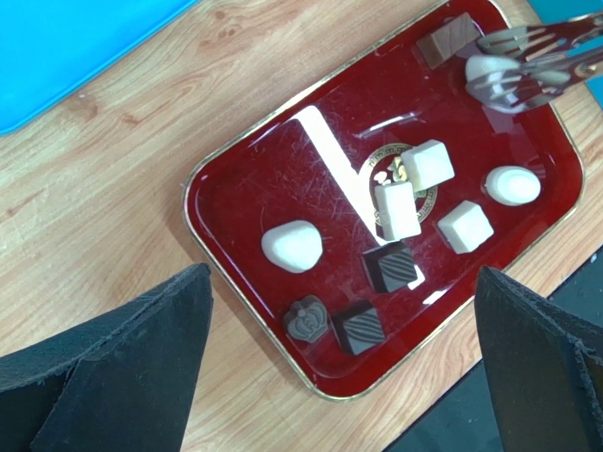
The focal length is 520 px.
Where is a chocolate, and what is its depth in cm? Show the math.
Location: (357, 320)
Opposite edges: (338, 338), (378, 317)
Span in the image = sqrt((378 - 338)^2 + (338 - 317)^2) = 45 px
Actual span ≈ 2.7 cm
Depth = focal length * actual span / span in the image = 520 * 2.7 / 45 = 31.2 cm
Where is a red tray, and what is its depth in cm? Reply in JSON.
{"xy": [293, 172], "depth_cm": 31.1}
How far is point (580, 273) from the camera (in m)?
0.388
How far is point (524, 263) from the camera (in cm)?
37.2
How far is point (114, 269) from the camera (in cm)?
28.3
